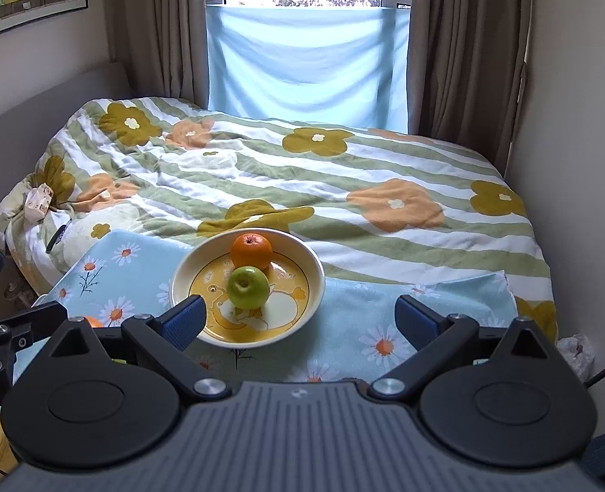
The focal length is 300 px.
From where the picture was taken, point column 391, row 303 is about 15 inches away.
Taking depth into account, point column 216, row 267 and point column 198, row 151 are 34 inches apart.
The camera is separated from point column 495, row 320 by 14 inches.
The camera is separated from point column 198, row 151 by 45 inches.
